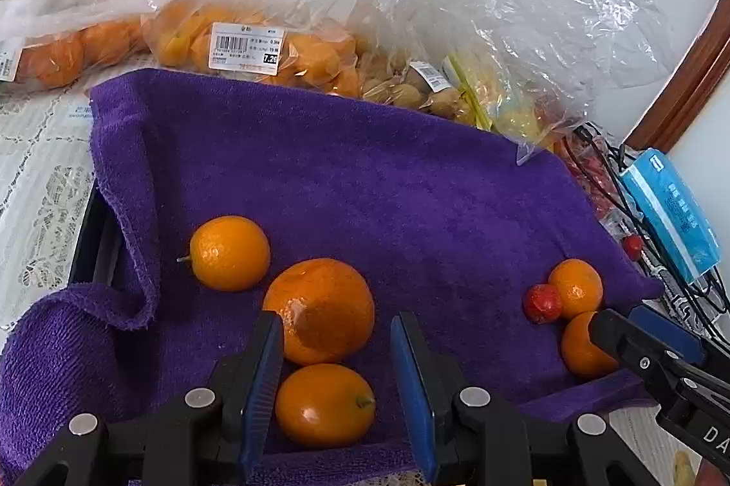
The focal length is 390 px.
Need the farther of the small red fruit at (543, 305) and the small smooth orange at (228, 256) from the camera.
Of the small red fruit at (543, 305) and the small smooth orange at (228, 256), the one sitting further away is the small red fruit.
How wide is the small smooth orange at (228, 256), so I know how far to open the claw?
The width of the small smooth orange at (228, 256) is 0.033 m.
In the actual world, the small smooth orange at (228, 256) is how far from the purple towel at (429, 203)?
Going straight from the small smooth orange at (228, 256) to the purple towel at (429, 203) covers 0.149 m.
